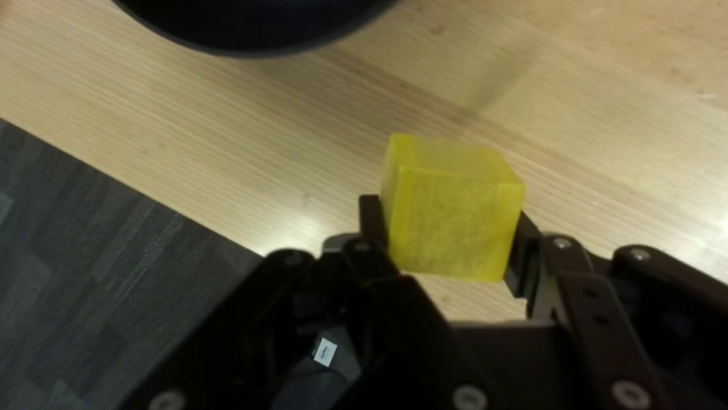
Subtracting the depth of the yellow block @ (453, 220) from that of the spot at pixel (30, 266) gives fifty-five inches.
Between the spot at pixel (255, 262) and the spot at pixel (455, 75), the greater distance from the camera belongs to the spot at pixel (255, 262).
Between the spot at pixel (46, 165) and the spot at pixel (466, 200), the nearer to the camera turns out to be the spot at pixel (466, 200).
